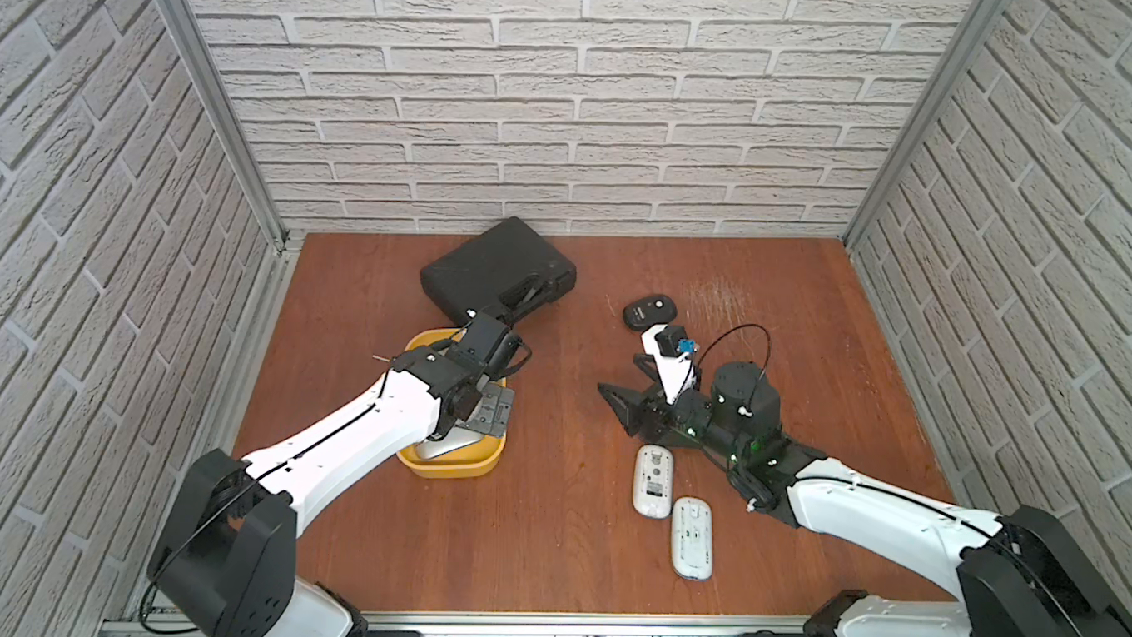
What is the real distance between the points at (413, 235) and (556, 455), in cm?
56.1
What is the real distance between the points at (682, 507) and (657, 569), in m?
0.09
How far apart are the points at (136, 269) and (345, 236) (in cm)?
45.5
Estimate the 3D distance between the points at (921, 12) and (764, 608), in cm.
90.0
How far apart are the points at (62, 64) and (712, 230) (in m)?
1.08
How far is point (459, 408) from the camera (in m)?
0.61
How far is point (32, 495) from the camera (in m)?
0.66
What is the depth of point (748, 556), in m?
0.85
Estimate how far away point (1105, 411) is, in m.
0.71
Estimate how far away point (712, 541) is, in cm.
84.2
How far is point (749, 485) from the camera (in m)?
0.65
